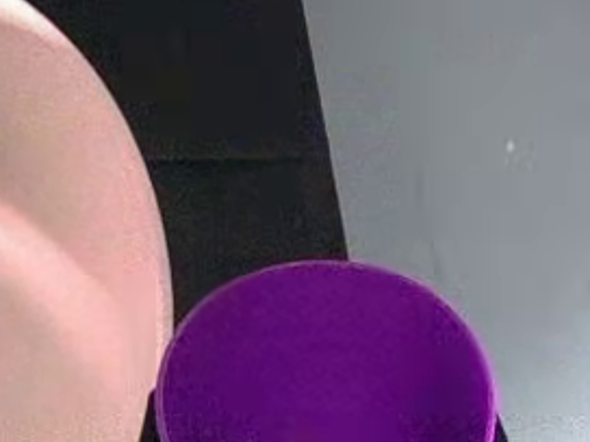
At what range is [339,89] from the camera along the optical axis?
0.834 m

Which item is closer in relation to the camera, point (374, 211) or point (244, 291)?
point (244, 291)

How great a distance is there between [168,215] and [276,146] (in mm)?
105

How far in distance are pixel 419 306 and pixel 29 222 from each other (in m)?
0.119

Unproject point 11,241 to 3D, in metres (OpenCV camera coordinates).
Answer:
(-0.078, 0.005, 0.235)

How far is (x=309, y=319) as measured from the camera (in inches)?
6.67

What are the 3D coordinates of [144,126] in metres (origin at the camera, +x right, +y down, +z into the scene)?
(-0.064, -0.041, 0.361)

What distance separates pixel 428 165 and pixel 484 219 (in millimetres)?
71

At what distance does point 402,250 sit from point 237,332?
0.662 m

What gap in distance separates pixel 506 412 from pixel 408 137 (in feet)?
0.850

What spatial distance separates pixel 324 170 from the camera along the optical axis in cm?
50.4

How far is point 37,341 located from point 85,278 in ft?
0.068

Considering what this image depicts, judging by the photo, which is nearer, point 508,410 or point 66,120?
point 66,120

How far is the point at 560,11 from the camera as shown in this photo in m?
0.734

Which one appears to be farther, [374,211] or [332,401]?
[374,211]

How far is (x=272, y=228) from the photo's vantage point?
0.441 meters

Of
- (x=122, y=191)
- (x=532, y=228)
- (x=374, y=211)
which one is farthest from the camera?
(x=374, y=211)

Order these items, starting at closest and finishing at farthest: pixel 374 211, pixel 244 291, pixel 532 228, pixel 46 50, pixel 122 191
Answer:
pixel 244 291, pixel 46 50, pixel 122 191, pixel 532 228, pixel 374 211

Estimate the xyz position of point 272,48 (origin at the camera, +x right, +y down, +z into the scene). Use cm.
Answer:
(-1.3, -9.7, 47.0)

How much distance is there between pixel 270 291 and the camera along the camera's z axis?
165 mm

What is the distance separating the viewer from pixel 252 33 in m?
0.453

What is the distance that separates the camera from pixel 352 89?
2.716ft

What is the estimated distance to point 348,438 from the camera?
0.179 metres
